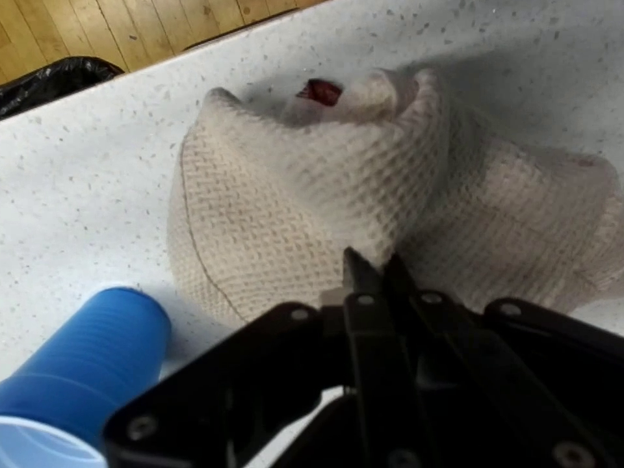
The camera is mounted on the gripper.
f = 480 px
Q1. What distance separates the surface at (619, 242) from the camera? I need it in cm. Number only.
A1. 19.4

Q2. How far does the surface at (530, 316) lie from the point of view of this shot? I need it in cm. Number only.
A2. 12.2

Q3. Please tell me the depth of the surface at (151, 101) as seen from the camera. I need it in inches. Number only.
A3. 9.3

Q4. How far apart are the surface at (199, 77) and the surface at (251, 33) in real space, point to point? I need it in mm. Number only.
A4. 33

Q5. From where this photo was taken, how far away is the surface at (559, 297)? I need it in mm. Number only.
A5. 186

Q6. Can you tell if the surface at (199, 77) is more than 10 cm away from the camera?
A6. Yep.

